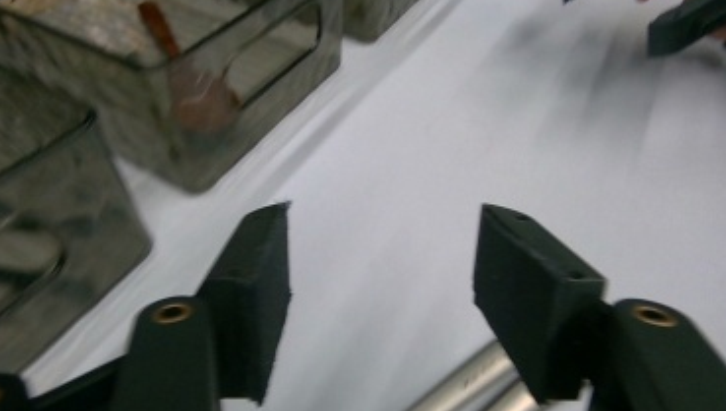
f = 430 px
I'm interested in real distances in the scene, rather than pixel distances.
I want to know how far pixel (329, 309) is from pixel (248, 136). 4.3 inches
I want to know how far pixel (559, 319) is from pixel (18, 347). 7.2 inches
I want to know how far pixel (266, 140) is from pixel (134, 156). 2.8 inches
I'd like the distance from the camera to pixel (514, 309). 3.3 inches
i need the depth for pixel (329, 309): 7.3 inches
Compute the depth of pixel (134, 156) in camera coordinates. 8.7 inches
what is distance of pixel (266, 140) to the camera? 9.9 inches
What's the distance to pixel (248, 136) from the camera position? 9.3 inches
